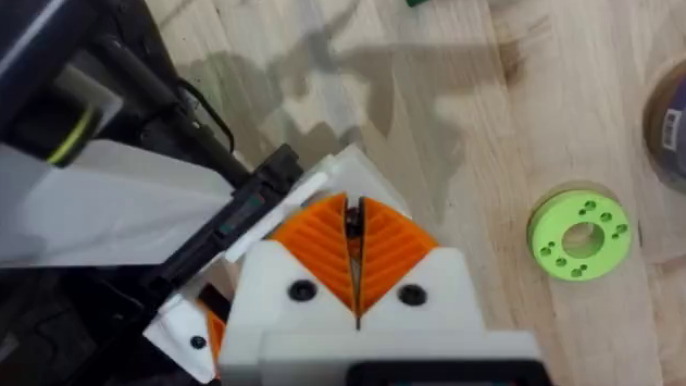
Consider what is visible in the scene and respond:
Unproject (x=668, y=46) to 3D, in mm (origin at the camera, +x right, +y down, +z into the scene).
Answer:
(275, -124, 331)

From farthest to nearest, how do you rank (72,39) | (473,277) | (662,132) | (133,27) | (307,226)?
1. (473,277)
2. (133,27)
3. (662,132)
4. (307,226)
5. (72,39)

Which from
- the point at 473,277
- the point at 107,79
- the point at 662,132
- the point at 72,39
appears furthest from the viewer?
the point at 473,277

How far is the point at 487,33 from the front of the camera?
0.34 m

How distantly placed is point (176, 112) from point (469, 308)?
0.579 feet

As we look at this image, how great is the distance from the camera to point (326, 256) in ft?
0.46

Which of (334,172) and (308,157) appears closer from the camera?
(334,172)

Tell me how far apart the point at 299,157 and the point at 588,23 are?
0.916ft

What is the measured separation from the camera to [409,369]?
9.4 cm

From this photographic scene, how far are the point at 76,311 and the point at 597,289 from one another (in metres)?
1.67

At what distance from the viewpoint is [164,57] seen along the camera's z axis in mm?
369

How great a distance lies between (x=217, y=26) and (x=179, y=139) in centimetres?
20.0

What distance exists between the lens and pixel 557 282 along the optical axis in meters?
0.40

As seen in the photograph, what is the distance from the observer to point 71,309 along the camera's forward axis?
1459 millimetres

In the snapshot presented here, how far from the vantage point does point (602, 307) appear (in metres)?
0.41

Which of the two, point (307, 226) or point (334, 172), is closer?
point (307, 226)

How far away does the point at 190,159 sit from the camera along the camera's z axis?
0.686ft

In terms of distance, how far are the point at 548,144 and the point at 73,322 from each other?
1685 millimetres

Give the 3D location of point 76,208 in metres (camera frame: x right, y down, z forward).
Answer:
(-0.094, 0.005, 0.141)

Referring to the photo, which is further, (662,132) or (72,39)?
(662,132)

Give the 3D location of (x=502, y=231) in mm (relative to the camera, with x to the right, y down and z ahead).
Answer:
(158, 38, 394)

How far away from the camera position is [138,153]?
0.534ft

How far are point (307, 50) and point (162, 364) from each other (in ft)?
4.92
